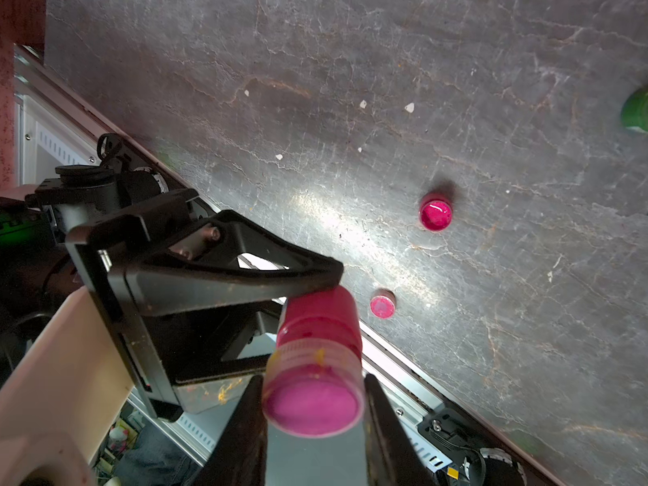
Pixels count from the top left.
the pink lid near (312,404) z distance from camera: 3.3in
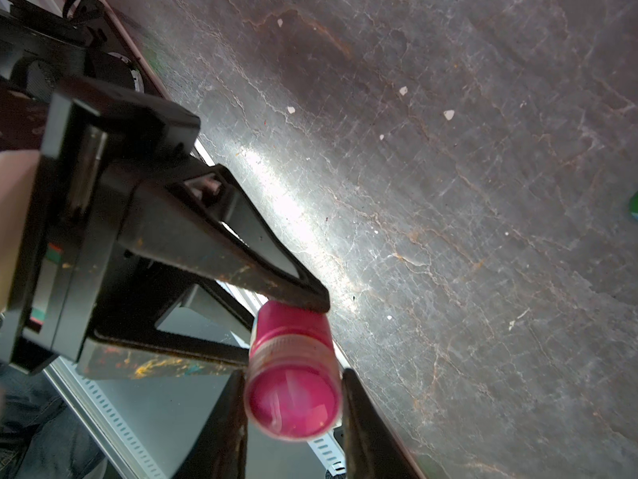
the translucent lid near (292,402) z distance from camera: 3.5in
